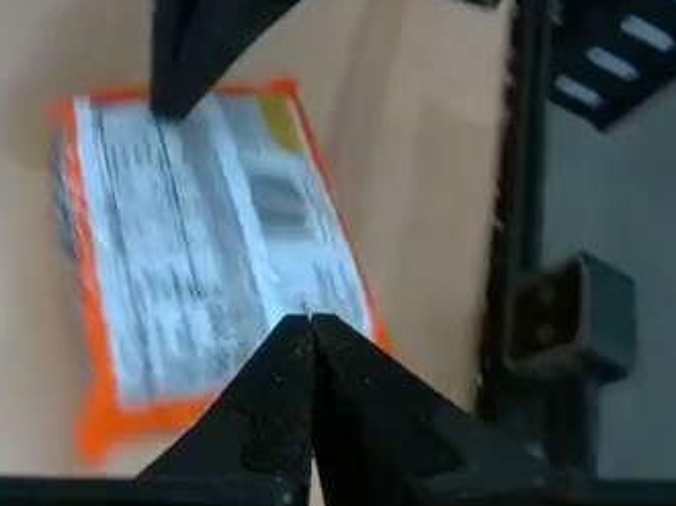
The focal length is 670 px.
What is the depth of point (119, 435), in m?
0.22
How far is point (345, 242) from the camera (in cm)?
27.0
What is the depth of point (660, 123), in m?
2.00
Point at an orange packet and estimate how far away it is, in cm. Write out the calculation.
Position in the image: (197, 259)
Edge pixels: (79, 278), (350, 252)
Apparent size = √((350 − 79)² + (278 − 252)²) = 272 px
True size ≈ 10.6 cm
Distance = focal length × true size ÷ apparent size = 670 × 10.6 ÷ 272 = 26.1 cm
